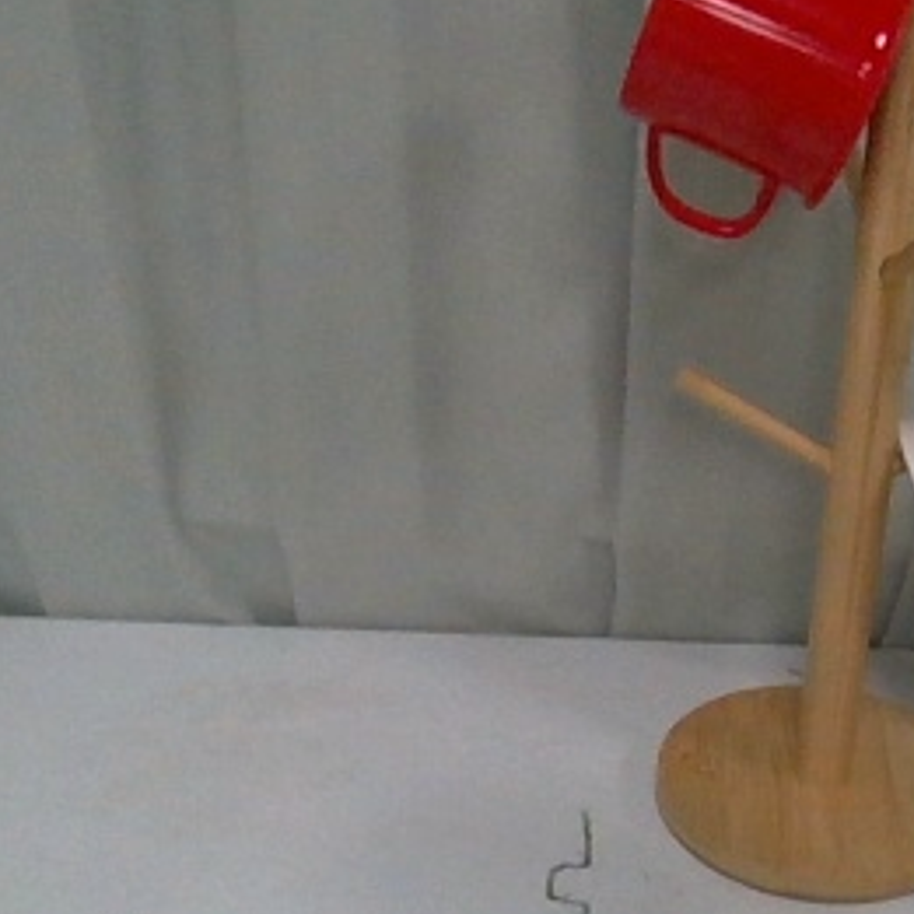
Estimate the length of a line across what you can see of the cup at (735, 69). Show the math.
Real size ≈ 6.5 cm
Edge pixels: (641, 35), (865, 117)
Size in the image = √((865 - 641)² + (117 - 35)²) = 239 px
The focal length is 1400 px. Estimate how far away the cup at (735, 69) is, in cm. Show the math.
Distance = focal length × real size / size in the image = 1400 × 6.5 / 239 = 38.1 cm
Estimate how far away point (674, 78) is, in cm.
38.4
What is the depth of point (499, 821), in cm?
52.7
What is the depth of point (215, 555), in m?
0.621
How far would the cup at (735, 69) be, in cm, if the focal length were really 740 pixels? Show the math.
Distance = focal length × real size / size in the image = 740 × 6.5 / 239 = 20.1 cm
